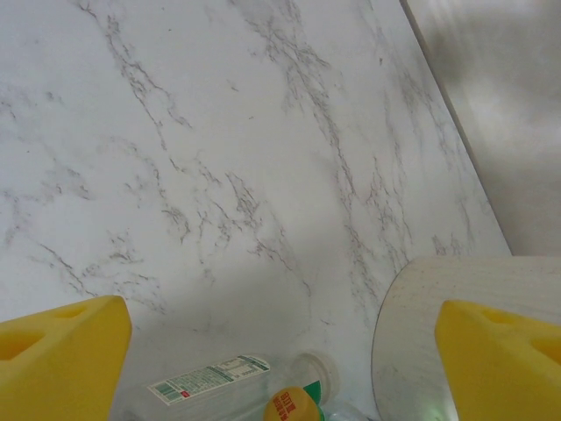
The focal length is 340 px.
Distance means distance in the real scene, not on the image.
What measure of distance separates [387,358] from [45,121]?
34.7cm

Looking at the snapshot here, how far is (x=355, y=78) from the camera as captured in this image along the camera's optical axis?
0.356 m

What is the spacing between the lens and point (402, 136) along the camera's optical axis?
0.408 metres

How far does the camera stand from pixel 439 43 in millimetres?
461

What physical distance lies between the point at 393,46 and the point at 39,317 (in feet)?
1.419

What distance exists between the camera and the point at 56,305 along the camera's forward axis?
18.6 cm

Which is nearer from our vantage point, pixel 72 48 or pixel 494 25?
pixel 72 48

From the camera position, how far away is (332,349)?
0.323 metres

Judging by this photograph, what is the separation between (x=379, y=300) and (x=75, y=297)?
0.290 meters

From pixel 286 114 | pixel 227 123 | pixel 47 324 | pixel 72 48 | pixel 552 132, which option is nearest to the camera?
pixel 47 324

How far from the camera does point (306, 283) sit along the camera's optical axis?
0.997 feet

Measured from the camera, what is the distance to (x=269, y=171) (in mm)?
282

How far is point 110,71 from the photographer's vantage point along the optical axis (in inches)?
8.15

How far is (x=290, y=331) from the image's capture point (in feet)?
0.956

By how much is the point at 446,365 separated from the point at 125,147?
0.201 metres

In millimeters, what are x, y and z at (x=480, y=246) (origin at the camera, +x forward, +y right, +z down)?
(543, 321, 60)

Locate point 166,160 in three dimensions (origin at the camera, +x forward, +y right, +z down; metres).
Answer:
(0.228, -0.075, -0.033)

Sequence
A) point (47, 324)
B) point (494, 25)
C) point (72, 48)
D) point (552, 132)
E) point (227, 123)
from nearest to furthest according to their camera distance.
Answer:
point (47, 324) → point (72, 48) → point (227, 123) → point (494, 25) → point (552, 132)

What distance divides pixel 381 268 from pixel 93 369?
1.097ft

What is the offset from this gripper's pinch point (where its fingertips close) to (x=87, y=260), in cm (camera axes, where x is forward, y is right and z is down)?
(10.1, -11.2, 0.0)

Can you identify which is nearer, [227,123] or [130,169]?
[130,169]

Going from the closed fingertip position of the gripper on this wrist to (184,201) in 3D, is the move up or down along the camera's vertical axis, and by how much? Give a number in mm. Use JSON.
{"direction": "up", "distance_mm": 35}

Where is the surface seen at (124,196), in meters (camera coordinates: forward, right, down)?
(0.210, -0.095, -0.007)

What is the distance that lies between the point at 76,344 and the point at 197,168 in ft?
0.586

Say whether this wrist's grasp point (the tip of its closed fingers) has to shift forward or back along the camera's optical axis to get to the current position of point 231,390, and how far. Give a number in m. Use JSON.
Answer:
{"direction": "forward", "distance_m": 0.101}

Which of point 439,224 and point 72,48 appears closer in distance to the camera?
point 72,48

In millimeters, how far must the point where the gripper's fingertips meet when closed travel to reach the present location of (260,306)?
184
